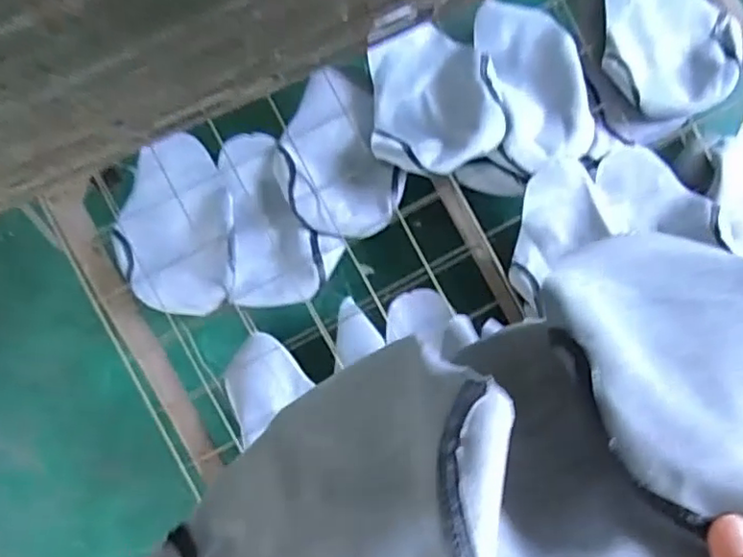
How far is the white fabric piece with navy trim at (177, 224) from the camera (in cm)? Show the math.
Edge pixels: (173, 133), (186, 315)
Actual size ≈ 29.3 cm
Apparent size = √((186 − 173)² + (315 − 133)²) = 182 px
Focal length ≈ 630 px
Distance from the camera = focal length × actual size / apparent size = 630 × 29.3 / 182 = 101.4 cm
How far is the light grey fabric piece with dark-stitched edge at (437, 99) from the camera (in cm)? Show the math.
Edge pixels: (429, 22), (429, 175)
Actual size ≈ 24.6 cm
Apparent size = 175 − 22 = 153 px
Distance from the camera = focal length × actual size / apparent size = 630 × 24.6 / 153 = 101.3 cm
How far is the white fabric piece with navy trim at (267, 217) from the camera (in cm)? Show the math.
Edge pixels: (262, 133), (276, 307)
Actual size ≈ 28.4 cm
Apparent size = √((276 − 262)² + (307 − 133)²) = 175 px
Distance from the camera = focal length × actual size / apparent size = 630 × 28.4 / 175 = 102.2 cm
